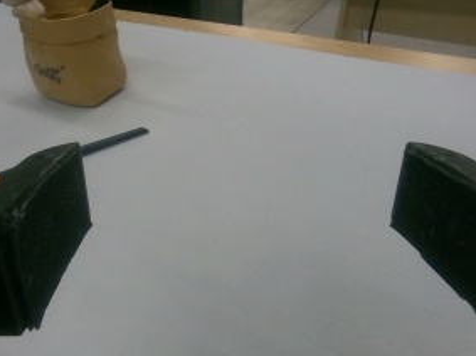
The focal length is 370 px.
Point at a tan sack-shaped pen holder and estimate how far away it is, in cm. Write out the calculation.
Pixel: (73, 54)
Edge pixels: (26, 59), (116, 40)
Span in pixels = √((116 - 26)² + (59 - 40)²) = 92 px
Physical span ≈ 7.8 cm
Depth = focal length · physical span / span in pixels = 370 · 7.8 / 92 = 31.4 cm
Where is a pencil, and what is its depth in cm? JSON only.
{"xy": [93, 146], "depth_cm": 26.9}
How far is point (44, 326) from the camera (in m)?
0.17
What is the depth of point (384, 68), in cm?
36.6
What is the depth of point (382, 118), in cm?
29.2
